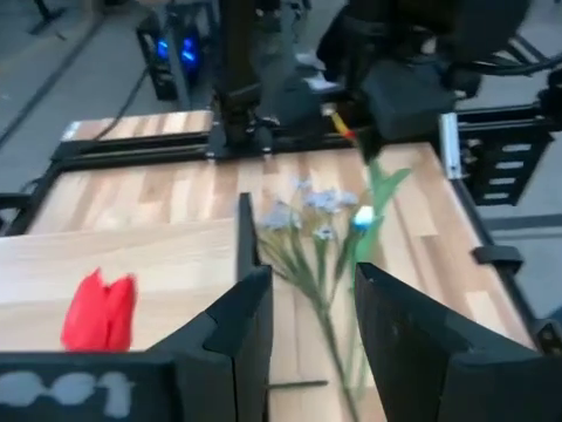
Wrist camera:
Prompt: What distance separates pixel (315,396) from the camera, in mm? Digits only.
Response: 413

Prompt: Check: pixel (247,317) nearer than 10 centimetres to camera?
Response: Yes

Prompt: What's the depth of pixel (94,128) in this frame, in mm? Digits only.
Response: 845

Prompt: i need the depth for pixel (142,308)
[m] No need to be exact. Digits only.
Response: 0.34

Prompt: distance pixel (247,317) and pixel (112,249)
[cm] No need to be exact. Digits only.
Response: 36

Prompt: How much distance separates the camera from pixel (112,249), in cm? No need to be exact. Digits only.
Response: 39

